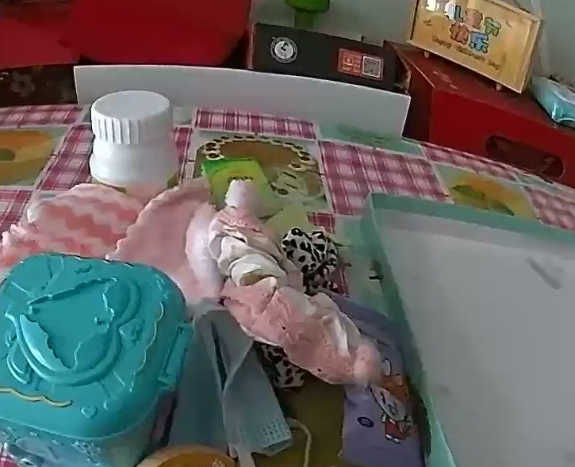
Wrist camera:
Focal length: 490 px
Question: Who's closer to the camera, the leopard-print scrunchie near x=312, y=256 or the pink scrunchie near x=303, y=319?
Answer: the pink scrunchie

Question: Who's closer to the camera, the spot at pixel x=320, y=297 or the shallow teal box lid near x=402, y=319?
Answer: the spot at pixel x=320, y=297

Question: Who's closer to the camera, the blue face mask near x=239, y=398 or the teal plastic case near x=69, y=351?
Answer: the teal plastic case

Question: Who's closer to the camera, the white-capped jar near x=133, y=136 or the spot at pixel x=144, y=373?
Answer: the spot at pixel x=144, y=373

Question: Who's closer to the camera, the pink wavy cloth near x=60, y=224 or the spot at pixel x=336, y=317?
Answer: the spot at pixel x=336, y=317

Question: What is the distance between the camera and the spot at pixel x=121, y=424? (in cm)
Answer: about 14.3 centimetres

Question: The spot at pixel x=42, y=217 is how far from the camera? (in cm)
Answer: about 24.6 centimetres

